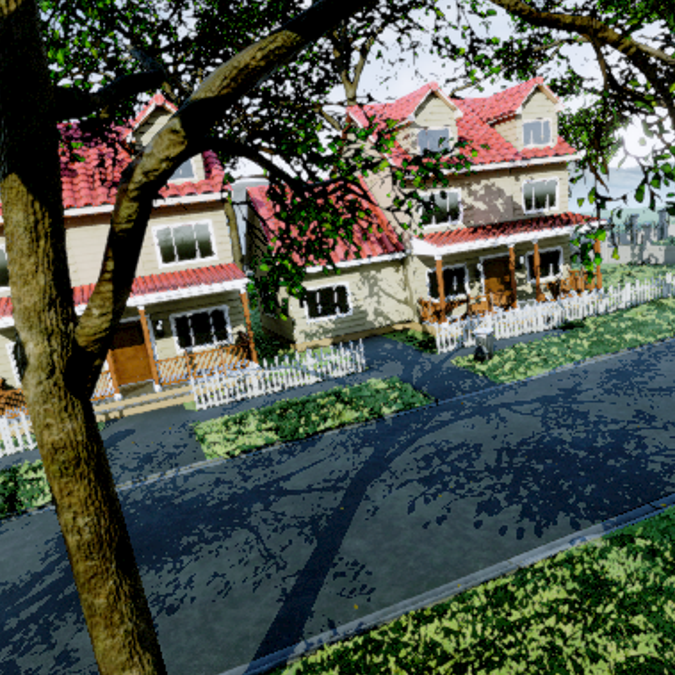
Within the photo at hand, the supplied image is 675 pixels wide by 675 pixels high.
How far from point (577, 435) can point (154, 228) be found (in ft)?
47.8

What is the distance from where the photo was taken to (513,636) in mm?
6577

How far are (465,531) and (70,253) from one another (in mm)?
15307

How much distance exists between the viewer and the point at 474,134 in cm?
2438

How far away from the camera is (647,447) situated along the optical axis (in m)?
11.0

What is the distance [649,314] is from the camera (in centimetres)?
2163

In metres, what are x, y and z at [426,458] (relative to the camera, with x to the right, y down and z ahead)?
(1.88, 2.56, 11.91)

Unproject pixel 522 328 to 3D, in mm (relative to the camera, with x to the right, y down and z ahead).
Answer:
(7028, -316, 21426)

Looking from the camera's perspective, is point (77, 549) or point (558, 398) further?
point (558, 398)

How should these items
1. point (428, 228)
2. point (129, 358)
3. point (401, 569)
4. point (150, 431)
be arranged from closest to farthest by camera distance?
point (401, 569)
point (150, 431)
point (129, 358)
point (428, 228)

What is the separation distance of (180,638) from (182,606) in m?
0.69

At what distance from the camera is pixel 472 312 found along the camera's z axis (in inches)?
870

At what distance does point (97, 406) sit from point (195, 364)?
382cm

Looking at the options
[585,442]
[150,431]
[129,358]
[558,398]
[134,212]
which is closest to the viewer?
[134,212]

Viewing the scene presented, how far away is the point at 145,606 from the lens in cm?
444

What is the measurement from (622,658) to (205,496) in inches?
318

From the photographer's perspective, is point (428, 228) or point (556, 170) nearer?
point (428, 228)

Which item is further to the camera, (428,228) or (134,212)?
(428,228)

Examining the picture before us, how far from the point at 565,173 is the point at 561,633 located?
22.5 metres

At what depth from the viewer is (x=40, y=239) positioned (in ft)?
11.8

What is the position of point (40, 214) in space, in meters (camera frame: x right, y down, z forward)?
(-1.83, -0.75, 3.57)

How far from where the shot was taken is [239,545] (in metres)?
9.58

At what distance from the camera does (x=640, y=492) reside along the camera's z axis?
9473 mm
